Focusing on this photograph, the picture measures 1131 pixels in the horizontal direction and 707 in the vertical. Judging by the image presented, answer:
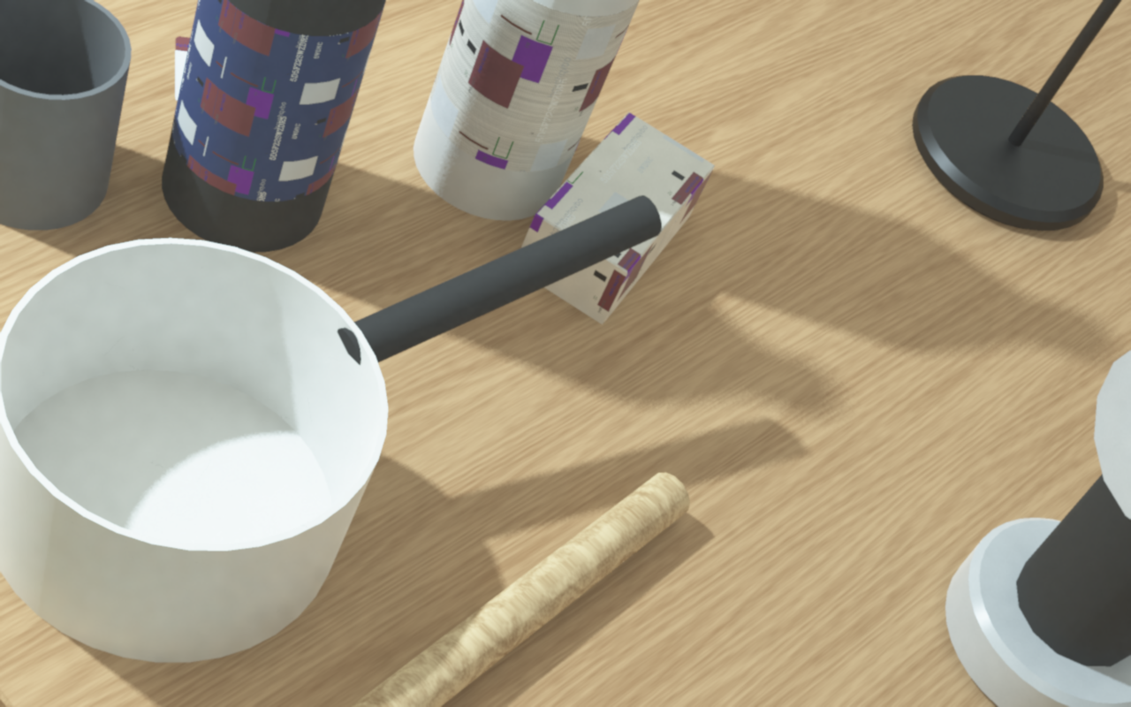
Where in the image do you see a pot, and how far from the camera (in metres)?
(212, 430), 0.935 metres

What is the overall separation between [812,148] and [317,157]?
36.7 cm

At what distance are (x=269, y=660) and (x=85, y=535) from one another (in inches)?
4.82

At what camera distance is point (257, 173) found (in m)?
0.975

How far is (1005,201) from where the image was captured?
121.1cm

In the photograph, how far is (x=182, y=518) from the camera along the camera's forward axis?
2.948 ft

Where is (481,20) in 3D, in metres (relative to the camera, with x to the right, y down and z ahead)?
(-0.044, -0.173, 1.004)

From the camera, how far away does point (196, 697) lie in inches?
33.35

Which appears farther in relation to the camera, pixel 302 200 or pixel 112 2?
pixel 112 2

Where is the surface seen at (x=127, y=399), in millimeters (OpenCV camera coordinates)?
(-212, 22, 932)

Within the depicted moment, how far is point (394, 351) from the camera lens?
35.08 inches

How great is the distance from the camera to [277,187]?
98.6 cm

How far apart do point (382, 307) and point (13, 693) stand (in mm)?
297

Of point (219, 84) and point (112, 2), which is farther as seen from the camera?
point (112, 2)

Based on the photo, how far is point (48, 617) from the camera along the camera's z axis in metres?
0.845

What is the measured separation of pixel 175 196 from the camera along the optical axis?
101.2 cm

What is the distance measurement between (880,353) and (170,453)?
1.388ft

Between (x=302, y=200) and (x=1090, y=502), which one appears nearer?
(x=1090, y=502)
